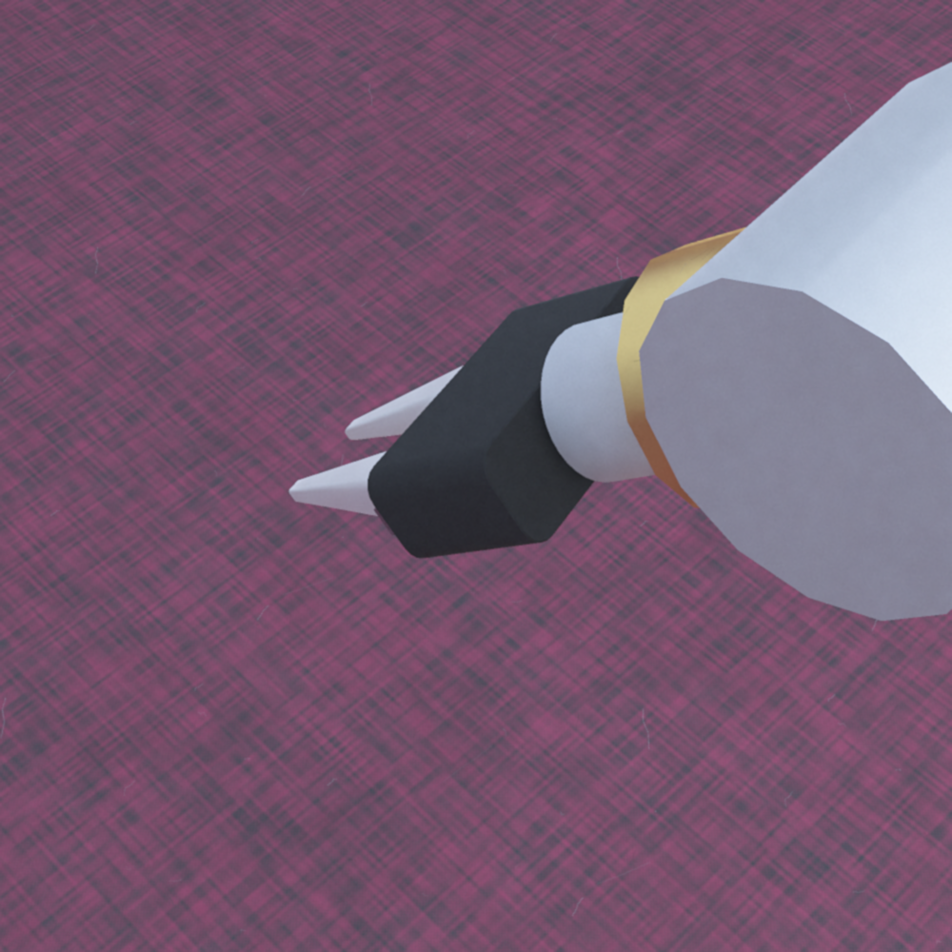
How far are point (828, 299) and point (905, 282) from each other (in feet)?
0.060

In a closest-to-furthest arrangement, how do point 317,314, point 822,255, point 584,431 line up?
1. point 822,255
2. point 584,431
3. point 317,314

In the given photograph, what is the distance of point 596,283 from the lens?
1.177 metres

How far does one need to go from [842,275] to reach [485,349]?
19.5cm

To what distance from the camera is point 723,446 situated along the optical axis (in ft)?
1.394

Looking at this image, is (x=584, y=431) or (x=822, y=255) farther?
(x=584, y=431)

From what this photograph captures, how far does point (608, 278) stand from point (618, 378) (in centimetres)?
71.5

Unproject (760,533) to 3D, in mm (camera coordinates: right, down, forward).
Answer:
(72, 15, 437)

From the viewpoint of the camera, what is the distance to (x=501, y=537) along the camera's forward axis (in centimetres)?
49.8

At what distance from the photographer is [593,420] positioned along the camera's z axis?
48.4 cm

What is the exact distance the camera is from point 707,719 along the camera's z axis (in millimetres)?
969

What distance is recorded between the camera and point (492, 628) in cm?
100.4

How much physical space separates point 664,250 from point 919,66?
11.48 inches

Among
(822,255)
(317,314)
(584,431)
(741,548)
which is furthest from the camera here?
(317,314)

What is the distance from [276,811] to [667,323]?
0.583 metres

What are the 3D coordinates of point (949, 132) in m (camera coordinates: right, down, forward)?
(0.111, -0.081, 0.407)

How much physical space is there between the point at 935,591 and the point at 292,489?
0.258 m

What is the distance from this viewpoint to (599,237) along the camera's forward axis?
3.952 feet

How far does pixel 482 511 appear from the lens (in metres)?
0.495

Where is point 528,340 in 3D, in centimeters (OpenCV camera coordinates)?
(1.6, -4.2, 53.9)

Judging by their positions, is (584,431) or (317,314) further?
(317,314)

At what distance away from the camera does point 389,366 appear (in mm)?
1127

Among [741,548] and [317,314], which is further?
[317,314]
